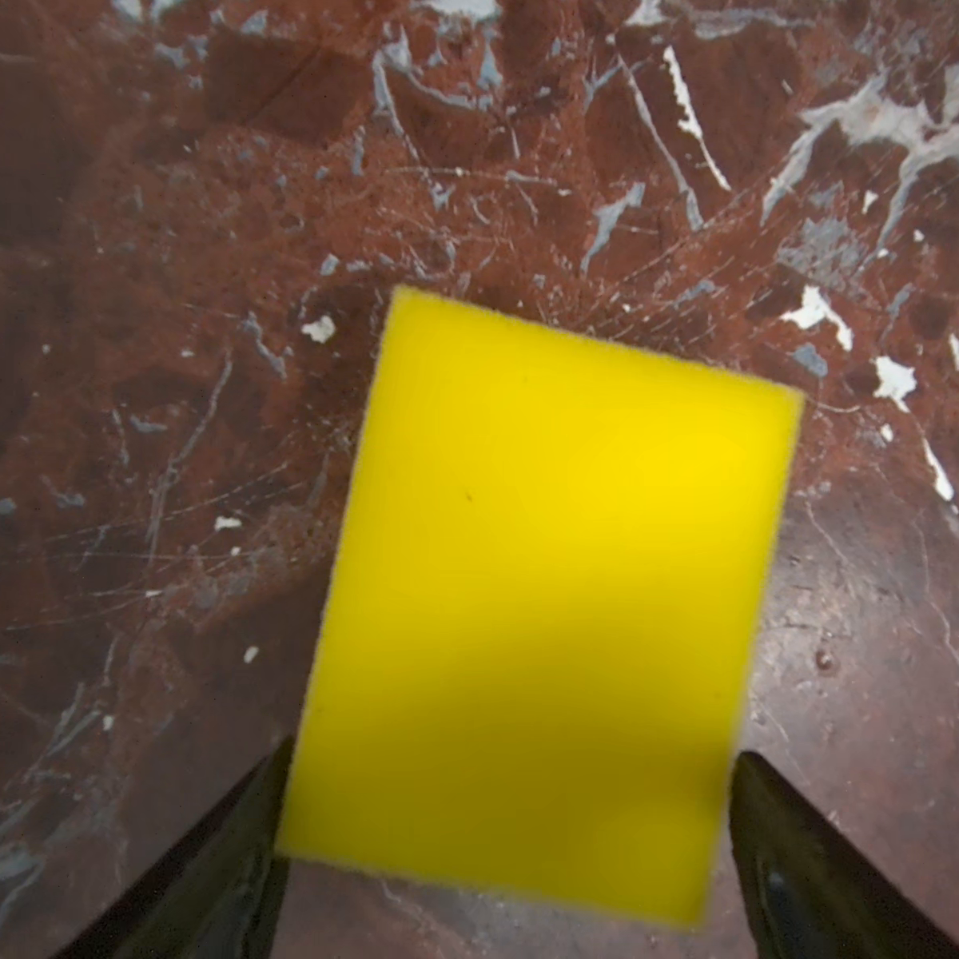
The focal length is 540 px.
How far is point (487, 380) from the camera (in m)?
0.087
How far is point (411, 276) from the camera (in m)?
0.115
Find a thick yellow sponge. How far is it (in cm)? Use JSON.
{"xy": [539, 598], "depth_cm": 8.6}
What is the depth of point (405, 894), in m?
0.113
